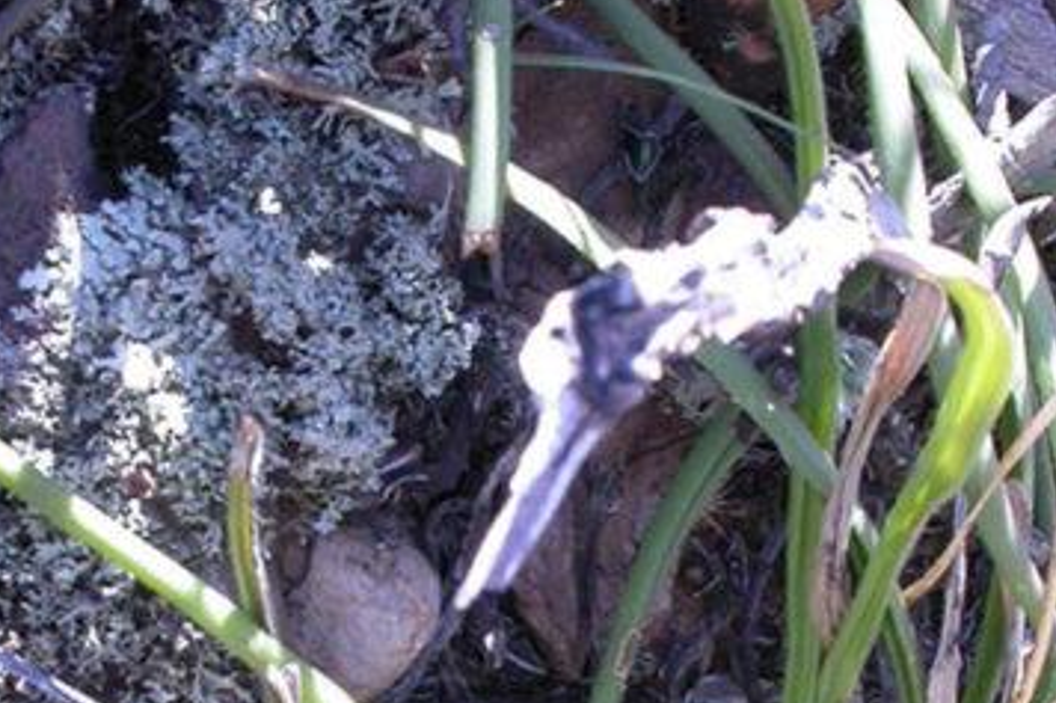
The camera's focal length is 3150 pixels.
the small pebble at column 363, row 609 grasp width	2.5 centimetres
the small pebble at column 363, row 609 z distance from camera	54.1 centimetres
